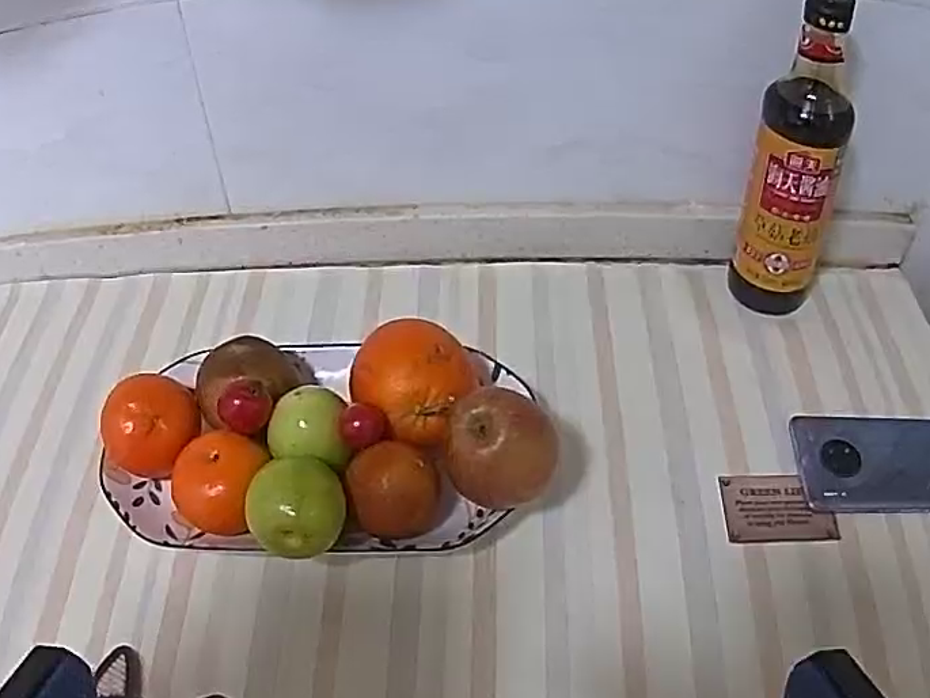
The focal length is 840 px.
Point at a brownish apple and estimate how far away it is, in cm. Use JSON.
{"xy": [501, 448], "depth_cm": 42.4}
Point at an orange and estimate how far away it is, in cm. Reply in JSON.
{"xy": [417, 380], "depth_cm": 46.8}
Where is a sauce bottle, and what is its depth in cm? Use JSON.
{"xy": [797, 160], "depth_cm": 49.0}
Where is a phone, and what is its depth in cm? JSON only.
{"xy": [899, 462], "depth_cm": 49.5}
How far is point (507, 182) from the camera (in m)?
0.60
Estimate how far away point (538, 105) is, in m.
0.55
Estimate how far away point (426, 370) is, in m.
0.47
